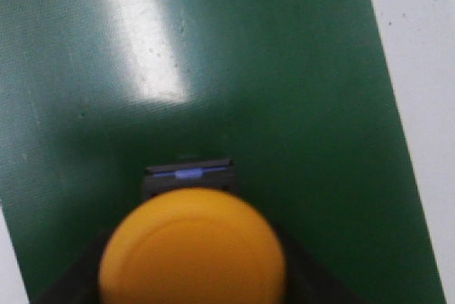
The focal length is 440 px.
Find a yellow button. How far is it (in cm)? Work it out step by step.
Pixel: (193, 262)
Endpoints: (99, 277), (284, 277)
Size in the image = 284 - 99 = 185 px
True size: about 3.7 cm
Depth = focal length * true size / size in the image = 440 * 3.7 / 185 = 8.8 cm
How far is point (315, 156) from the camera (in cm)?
16.5
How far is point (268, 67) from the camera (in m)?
0.16
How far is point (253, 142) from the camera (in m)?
0.16
